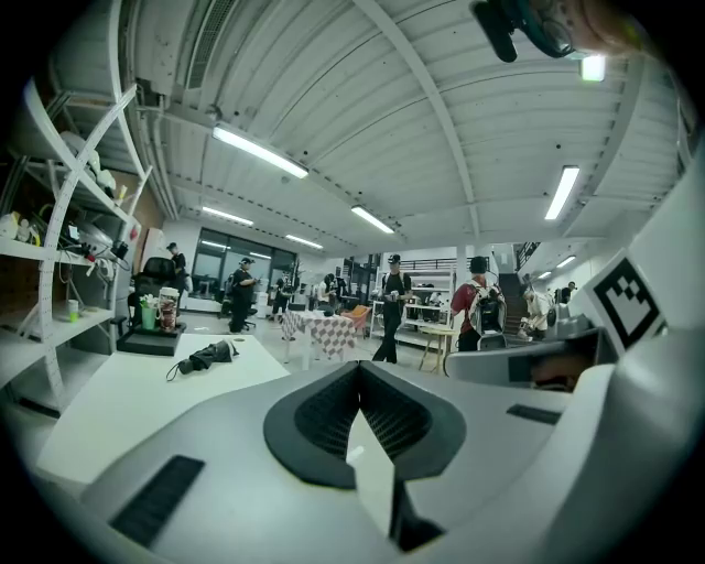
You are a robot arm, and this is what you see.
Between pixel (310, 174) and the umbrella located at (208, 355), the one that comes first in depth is the umbrella located at (208, 355).
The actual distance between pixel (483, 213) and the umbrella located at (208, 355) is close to 4.0 m.
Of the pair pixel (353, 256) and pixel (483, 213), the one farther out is pixel (353, 256).
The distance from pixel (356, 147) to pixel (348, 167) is 0.4 m.
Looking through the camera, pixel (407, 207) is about 3.0 m away.
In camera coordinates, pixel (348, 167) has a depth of 2.2 m.
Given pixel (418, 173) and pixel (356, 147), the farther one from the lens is pixel (418, 173).
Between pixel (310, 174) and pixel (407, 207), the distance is 1.9 m.
